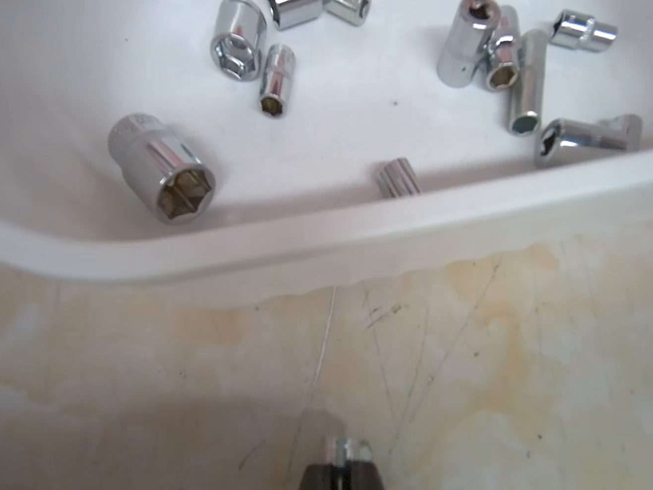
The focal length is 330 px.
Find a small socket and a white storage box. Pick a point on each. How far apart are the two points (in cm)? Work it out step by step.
Small socket: at (281, 60), depth ≈ 13.6 cm
White storage box: at (288, 237), depth ≈ 5.5 cm
Gap across the image ≈ 8.2 cm
Depth gap = 13.6 − 5.5 = 8.1 cm
Distance = √(gap across the image² + depth gap²) = √(8.2² + 8.1²) = 11.5 cm
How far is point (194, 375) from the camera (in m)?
0.112
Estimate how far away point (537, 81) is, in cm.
13.9
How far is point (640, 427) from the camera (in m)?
0.115
